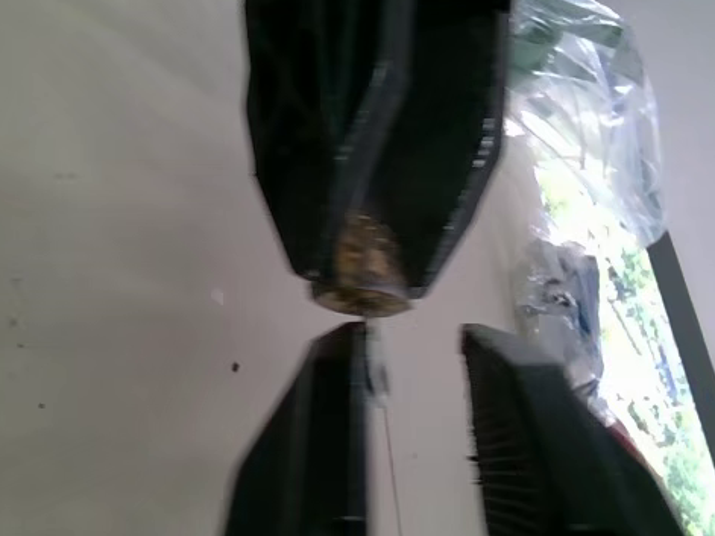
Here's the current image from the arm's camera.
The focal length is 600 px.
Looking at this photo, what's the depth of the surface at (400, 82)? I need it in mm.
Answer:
Approx. 78 millimetres
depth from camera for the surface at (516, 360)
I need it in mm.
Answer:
Approx. 80 millimetres
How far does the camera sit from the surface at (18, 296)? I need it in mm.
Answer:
Approx. 138 millimetres
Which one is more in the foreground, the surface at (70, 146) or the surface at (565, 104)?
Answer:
The surface at (70, 146)
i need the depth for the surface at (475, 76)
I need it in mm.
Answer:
Approx. 91 millimetres
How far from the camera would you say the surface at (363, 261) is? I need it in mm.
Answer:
Approx. 88 millimetres
